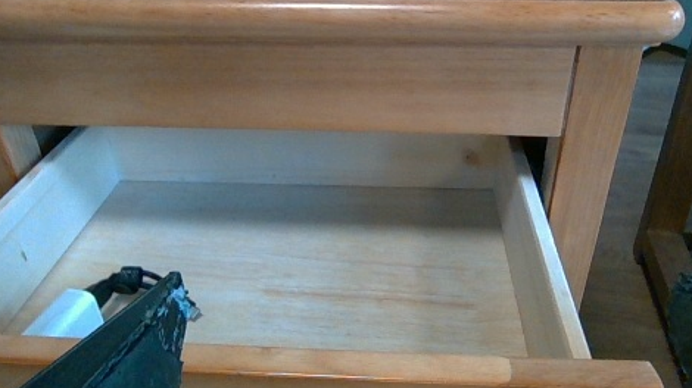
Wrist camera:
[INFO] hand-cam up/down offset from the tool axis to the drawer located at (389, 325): down 21 cm
